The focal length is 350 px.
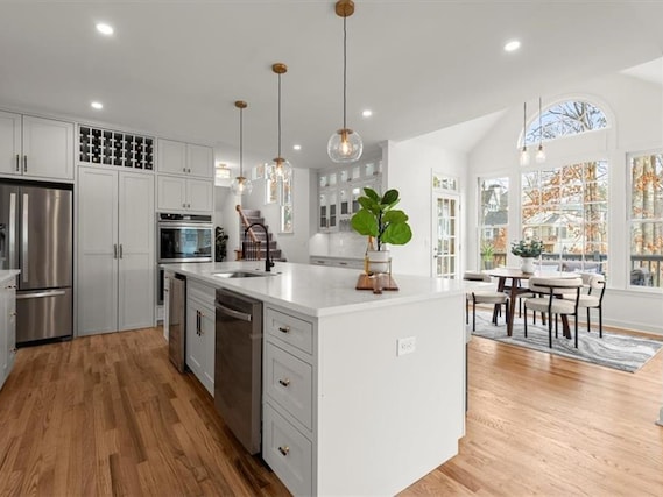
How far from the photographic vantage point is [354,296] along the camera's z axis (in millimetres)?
1633

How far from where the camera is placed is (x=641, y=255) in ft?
15.8

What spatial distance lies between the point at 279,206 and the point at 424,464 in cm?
716

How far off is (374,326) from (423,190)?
4796mm

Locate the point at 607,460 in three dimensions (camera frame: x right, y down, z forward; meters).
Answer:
(1.48, 1.14, 1.90)

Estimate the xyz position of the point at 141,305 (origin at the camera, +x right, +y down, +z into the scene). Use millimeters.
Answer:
(-2570, 772, 4683)

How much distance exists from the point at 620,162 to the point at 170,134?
6.28m

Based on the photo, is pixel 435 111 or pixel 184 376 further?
pixel 435 111

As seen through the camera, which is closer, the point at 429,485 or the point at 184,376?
the point at 429,485

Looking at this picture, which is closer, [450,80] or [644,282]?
[450,80]

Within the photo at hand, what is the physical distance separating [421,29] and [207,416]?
10.1ft

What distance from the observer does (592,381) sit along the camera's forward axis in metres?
2.97

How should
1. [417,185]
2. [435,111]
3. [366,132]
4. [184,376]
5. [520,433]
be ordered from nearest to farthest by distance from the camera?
[520,433]
[184,376]
[435,111]
[366,132]
[417,185]

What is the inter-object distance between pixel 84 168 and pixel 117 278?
1430 millimetres

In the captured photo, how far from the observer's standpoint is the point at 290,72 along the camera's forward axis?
3165mm

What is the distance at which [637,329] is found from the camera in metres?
4.65

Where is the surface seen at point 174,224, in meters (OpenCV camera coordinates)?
(-2.23, -0.35, 4.90)

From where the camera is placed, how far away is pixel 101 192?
4.38m

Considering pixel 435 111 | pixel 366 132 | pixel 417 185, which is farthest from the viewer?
pixel 417 185

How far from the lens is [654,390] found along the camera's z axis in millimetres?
2782

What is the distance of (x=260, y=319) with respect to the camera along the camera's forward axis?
1.73 metres

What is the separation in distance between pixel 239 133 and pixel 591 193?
5266 millimetres

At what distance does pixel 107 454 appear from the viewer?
6.23 ft
